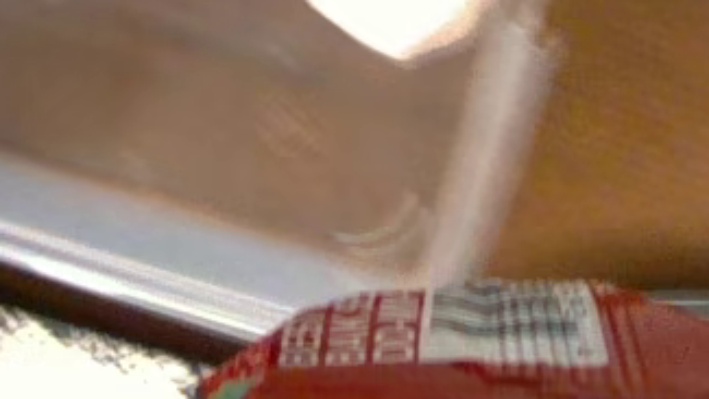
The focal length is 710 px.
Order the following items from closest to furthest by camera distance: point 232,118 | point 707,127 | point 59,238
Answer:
point 59,238 → point 707,127 → point 232,118

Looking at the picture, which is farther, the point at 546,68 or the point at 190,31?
the point at 190,31

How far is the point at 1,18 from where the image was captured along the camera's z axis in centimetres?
34.1

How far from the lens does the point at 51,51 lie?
33.7 centimetres

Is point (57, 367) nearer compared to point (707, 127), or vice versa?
point (707, 127)

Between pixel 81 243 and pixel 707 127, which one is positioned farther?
pixel 707 127

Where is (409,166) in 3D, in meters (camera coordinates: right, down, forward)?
(0.024, -0.014, 0.307)

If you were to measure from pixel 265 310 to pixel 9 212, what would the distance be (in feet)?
0.354

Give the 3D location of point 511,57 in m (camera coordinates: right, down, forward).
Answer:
(0.067, -0.060, 0.298)

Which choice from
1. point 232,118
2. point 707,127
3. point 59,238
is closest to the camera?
point 59,238

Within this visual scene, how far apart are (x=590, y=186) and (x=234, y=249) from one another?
0.150 meters

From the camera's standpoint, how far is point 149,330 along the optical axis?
1.082ft

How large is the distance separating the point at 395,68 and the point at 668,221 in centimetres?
13.2

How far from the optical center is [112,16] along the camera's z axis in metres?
0.331

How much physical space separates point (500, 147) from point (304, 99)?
88mm

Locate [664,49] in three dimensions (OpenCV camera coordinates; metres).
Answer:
(0.129, -0.063, 0.287)

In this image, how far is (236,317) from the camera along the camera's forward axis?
0.725ft

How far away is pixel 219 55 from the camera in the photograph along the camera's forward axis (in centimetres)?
32.1

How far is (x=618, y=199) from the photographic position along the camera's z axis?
0.957 feet

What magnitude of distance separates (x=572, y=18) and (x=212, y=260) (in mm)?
177

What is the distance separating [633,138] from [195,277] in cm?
18.5

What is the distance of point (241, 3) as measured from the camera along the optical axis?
0.319m

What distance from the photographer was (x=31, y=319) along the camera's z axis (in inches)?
13.34
